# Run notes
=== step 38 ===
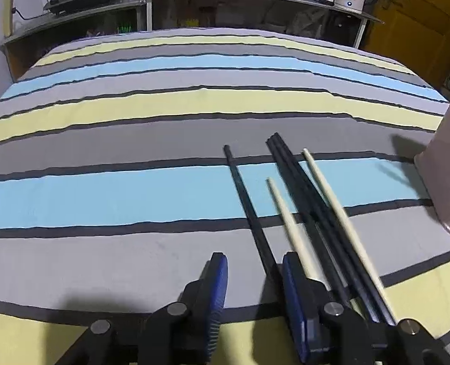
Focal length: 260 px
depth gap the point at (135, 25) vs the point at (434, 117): 0.622 metres
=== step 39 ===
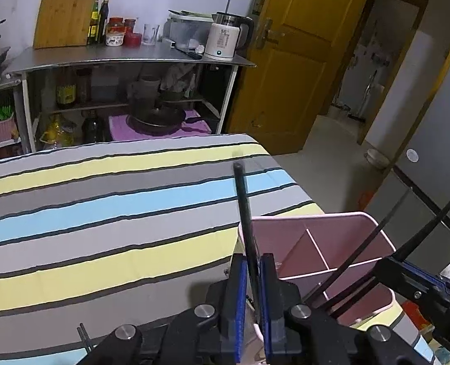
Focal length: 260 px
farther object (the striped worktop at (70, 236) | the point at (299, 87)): the point at (299, 87)
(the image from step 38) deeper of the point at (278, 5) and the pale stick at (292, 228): the point at (278, 5)
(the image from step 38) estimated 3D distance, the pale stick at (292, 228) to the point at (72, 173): 0.155 metres
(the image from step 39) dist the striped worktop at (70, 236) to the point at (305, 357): 0.326 metres
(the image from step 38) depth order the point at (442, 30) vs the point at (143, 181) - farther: the point at (442, 30)
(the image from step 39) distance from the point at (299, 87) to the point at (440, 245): 1.326 metres
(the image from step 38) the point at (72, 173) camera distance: 0.163 metres
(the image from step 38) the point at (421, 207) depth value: 0.158 metres
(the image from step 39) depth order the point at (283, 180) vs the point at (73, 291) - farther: the point at (283, 180)
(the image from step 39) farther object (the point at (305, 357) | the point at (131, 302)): the point at (131, 302)
